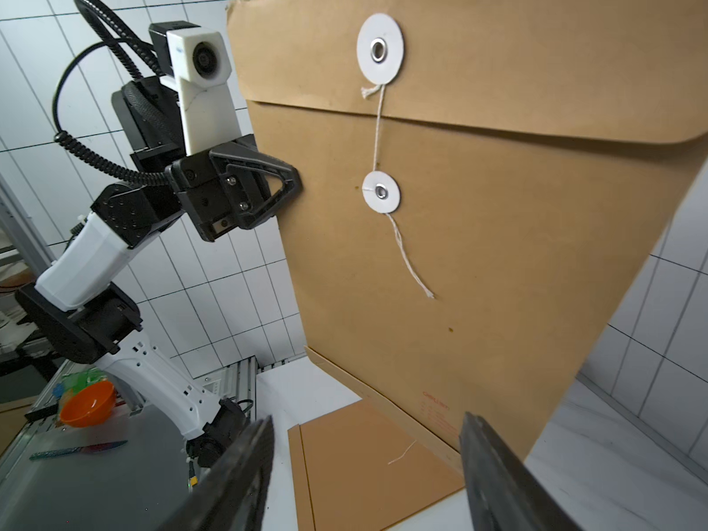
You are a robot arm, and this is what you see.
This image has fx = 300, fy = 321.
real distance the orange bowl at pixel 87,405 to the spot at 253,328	42.0cm
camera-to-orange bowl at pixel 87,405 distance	76.0cm
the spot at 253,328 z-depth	84.6cm
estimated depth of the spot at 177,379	50.0cm
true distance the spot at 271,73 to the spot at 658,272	63.0cm
